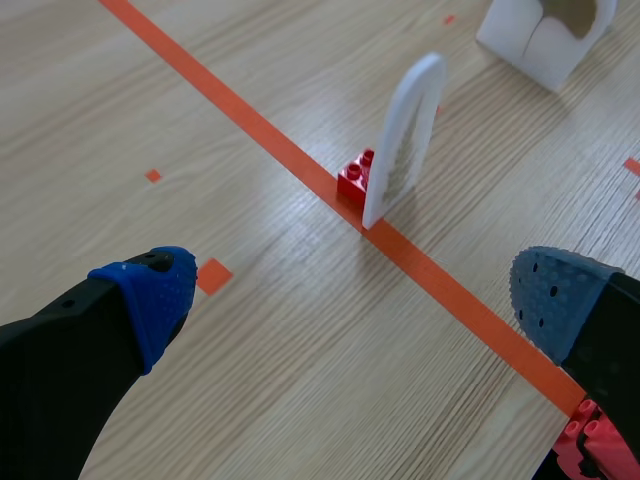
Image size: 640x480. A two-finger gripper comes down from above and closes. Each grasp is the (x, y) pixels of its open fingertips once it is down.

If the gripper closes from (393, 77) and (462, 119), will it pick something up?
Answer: Yes

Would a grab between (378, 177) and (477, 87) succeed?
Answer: No

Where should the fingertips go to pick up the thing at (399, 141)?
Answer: [[374, 85], [448, 148]]

